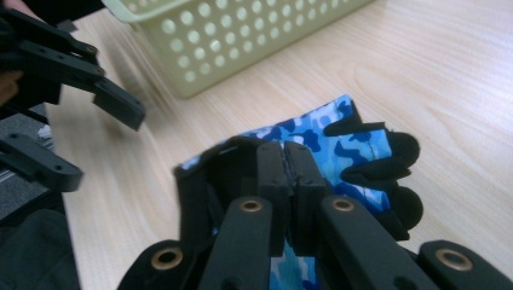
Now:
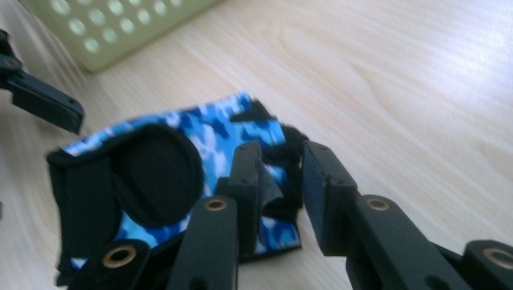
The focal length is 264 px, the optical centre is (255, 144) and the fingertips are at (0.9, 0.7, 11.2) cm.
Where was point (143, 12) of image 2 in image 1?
[234, 49]
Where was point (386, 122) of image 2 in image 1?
[466, 164]
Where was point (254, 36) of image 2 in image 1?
[331, 76]
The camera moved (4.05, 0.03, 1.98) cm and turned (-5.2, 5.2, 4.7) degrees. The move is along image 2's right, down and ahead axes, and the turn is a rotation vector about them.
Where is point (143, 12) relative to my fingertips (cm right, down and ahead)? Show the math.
Same point in image 1: (234, 49)
Lens distortion: small
Without the rotation = (234, 49) rotated by (5.2, -5.2, -4.7) degrees = (199, 23)
Shift in x = 199 - 143 = 56 px
Pixels from centre = 199 - 255 = -56 px
Depth = (focal length * move right - pixels from centre * move ahead) / shift = (264 * 4.05 - (-56) * 1.98) / 56 = (1069.2 - (-110.88)) / 56 = 1180.08 / 56 = 21.1 cm
Right of the camera ≈ -9.1 cm
Down from the camera ≈ -10.7 cm
Offset = (right, down, depth) - fingertips = (-9.1, -10.7, 21.1) - (0.9, 0.7, 11.2) = (-10.0, -11.4, 9.9) cm
Between the fingers? no
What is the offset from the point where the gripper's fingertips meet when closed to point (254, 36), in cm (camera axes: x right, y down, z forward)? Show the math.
Same point in image 1: (331, 76)
Lens distortion: small
Without the rotation = (331, 76) rotated by (5.2, -5.2, -4.7) degrees = (301, 46)
Shift in x = 301 - 254 = 47 px
Pixels from centre = 301 - 255 = 46 px
Depth = (focal length * move right - pixels from centre * move ahead) / shift = (264 * 4.05 - 46 * 1.98) / 47 = (1069.2 - 91.08) / 47 = 978.12 / 47 = 20.8 cm
Right of the camera = (x - centre x) * depth / focal length = (254 - 255) * 20.8 / 264 = -0.1 cm
Down from the camera = (y - centre y) * depth / focal length = (36 - 144) * 20.8 / 264 = -8.5 cm
Offset = (right, down, depth) - fingertips = (-0.1, -8.5, 20.8) - (0.9, 0.7, 11.2) = (-1.0, -9.2, 9.6) cm
Between the fingers? no
